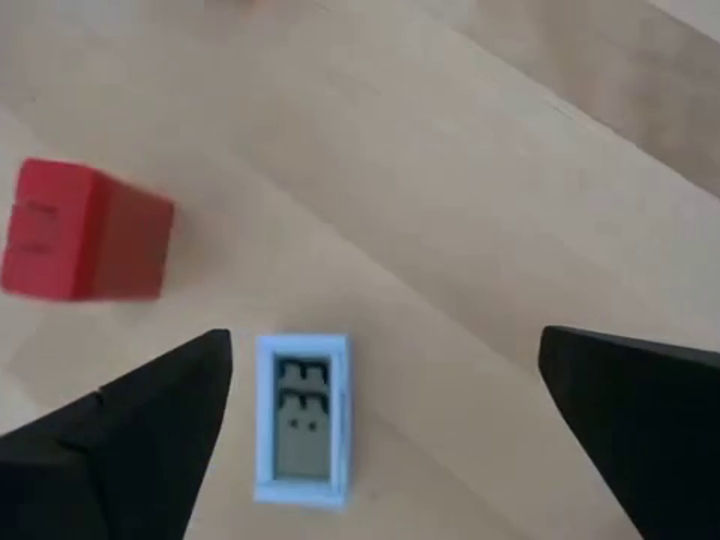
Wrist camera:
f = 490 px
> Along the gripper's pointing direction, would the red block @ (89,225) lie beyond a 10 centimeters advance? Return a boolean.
false
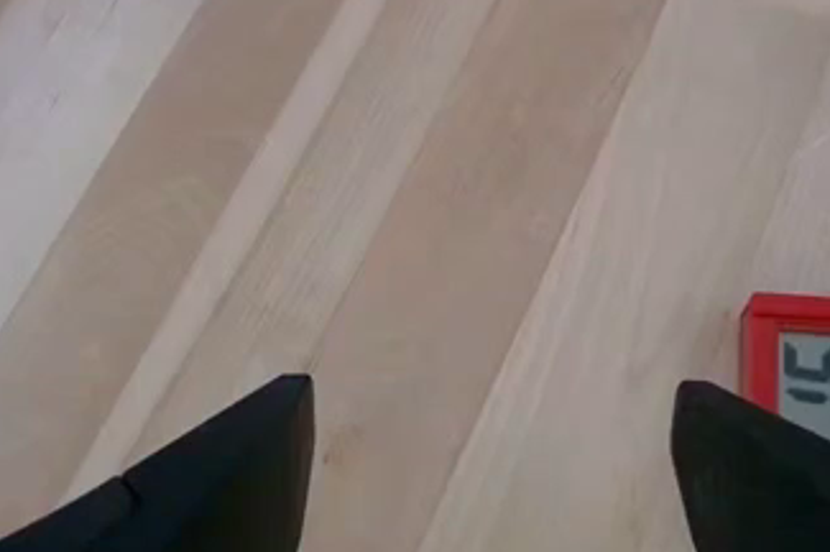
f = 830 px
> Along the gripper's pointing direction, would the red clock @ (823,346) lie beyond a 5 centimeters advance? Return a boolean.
true
